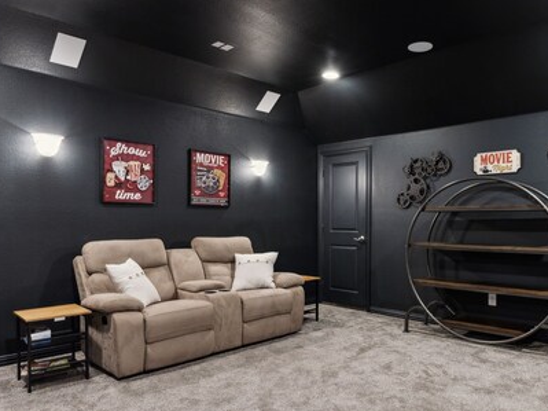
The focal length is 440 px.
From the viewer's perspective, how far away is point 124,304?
3.38m

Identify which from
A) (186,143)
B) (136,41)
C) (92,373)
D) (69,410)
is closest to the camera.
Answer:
(69,410)

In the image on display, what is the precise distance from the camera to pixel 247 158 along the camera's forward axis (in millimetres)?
5403

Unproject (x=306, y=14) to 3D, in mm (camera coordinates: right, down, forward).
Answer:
(263, -1427, 3313)

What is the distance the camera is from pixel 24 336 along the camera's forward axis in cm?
365

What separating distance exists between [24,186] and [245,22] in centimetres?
224

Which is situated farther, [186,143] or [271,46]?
[186,143]

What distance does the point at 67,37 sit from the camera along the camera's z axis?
3.93 meters

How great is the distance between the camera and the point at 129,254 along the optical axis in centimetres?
406

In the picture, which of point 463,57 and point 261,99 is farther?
point 261,99

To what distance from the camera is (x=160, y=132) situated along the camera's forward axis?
470 cm

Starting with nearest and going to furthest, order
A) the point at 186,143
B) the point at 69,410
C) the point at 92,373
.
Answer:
the point at 69,410 → the point at 92,373 → the point at 186,143

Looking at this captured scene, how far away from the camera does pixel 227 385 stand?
3.08m

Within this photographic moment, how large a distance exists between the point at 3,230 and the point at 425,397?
344cm

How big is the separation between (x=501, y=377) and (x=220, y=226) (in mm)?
3293

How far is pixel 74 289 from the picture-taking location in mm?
4129

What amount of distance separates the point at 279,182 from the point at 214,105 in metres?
1.28

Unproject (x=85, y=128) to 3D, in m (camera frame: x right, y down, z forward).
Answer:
(-1.66, -0.69, 4.25)

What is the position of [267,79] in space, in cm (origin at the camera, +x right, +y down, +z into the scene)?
(-5, -140, 497)

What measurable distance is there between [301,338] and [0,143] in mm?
3013

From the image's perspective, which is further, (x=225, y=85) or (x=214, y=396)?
(x=225, y=85)

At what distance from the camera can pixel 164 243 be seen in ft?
15.3

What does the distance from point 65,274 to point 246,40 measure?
8.41 ft
